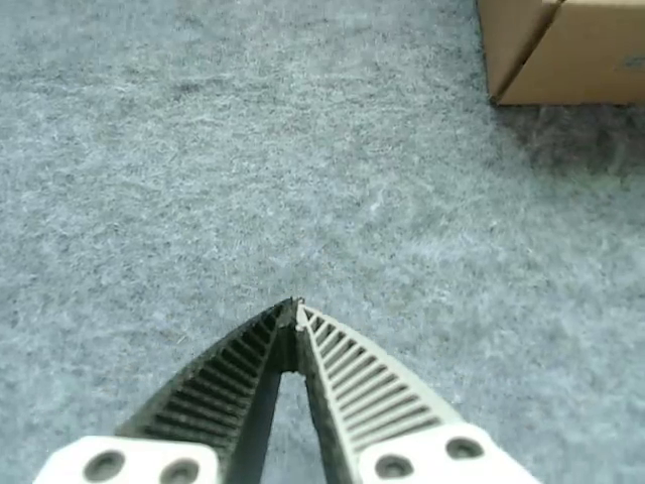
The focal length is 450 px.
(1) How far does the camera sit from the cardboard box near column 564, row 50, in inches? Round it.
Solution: It's roughly 6 in from the lens.
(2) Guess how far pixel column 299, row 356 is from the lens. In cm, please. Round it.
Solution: I'd estimate 12 cm.
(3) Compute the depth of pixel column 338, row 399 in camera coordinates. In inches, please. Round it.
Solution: Roughly 4 in.
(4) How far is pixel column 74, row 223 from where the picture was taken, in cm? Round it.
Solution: 17 cm or so.
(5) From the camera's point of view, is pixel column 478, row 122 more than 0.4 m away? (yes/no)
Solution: No.
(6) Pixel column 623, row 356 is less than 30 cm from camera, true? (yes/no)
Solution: Yes.
